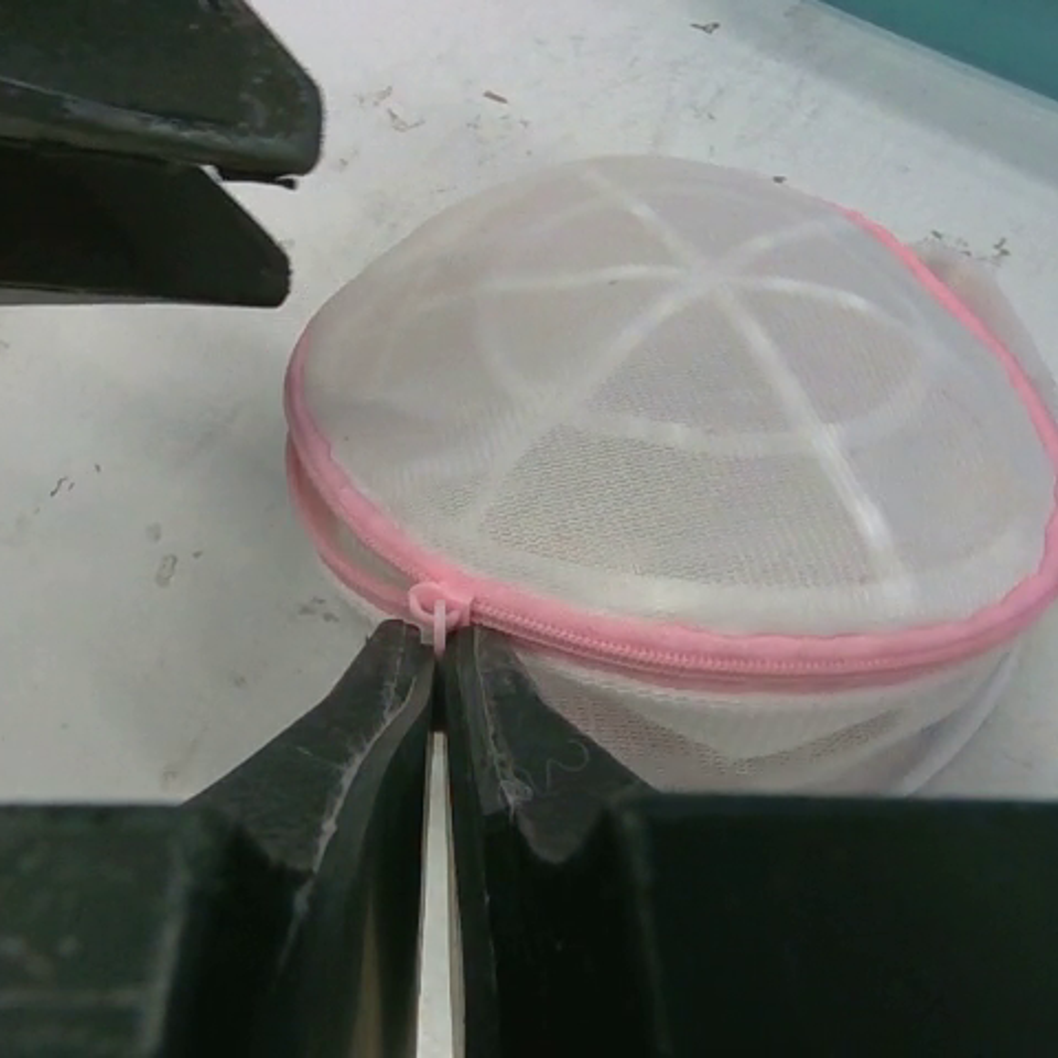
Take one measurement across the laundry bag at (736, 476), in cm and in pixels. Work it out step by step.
Physical size ≈ 13.4 cm
Edges: (378, 261), (1018, 645)
Size in pixels = sqrt((1018 - 378)^2 + (645 - 261)^2) = 746 px
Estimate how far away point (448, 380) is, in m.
0.17
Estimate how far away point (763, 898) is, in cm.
3.2
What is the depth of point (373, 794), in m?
0.08
